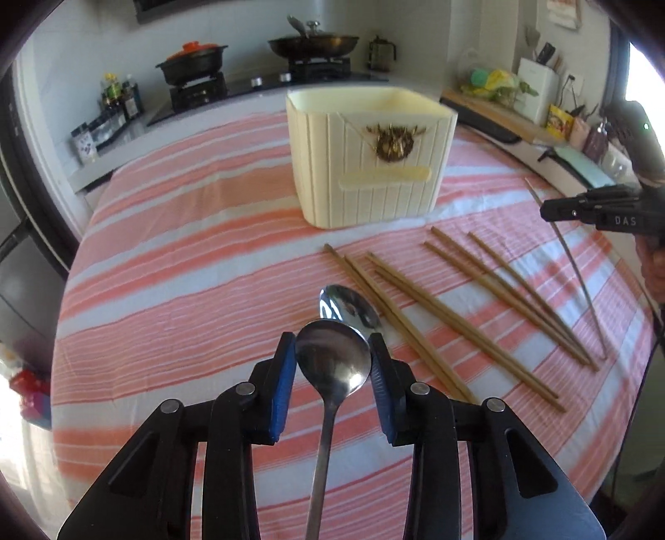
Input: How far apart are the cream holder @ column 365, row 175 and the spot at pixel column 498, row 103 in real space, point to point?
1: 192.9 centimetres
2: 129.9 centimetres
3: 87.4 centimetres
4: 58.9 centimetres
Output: 3
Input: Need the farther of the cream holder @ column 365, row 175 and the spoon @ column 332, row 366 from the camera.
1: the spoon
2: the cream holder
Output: 2
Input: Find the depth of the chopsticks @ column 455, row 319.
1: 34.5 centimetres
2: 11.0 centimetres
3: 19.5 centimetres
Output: 3
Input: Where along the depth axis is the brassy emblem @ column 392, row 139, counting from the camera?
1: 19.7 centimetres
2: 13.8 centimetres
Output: 1
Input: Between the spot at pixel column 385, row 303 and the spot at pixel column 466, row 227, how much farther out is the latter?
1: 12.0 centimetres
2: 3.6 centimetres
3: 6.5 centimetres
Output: 3
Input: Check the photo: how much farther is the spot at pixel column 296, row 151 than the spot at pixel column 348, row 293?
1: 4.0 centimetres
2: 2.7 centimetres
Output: 1
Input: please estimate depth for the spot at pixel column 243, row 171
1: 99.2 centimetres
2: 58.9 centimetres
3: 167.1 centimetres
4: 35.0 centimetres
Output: 4
